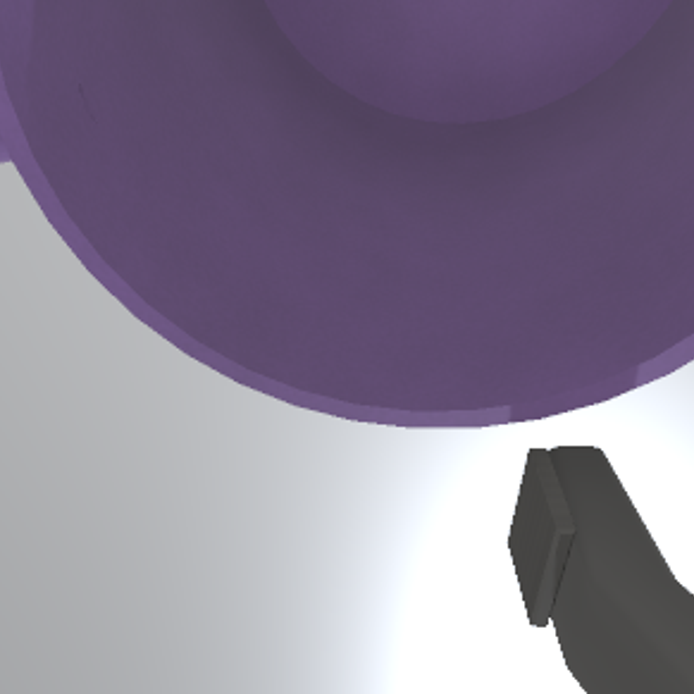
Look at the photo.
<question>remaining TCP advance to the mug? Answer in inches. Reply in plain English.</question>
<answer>Only counting the approach direction, the mug is forward of the fingertip plane by 3.6 inches.</answer>
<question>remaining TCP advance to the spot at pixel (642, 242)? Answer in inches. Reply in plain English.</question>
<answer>Only counting the approach direction, the spot at pixel (642, 242) is forward of the fingertip plane by 0.7 inches.</answer>
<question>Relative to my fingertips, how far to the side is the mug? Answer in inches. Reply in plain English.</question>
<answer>The horizontal offset in the image from the tool tip to the mug is 1.7 inches right.</answer>
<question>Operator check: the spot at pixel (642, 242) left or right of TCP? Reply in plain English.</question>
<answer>Horizontally, the spot at pixel (642, 242) is offset from the gripper to the right.</answer>
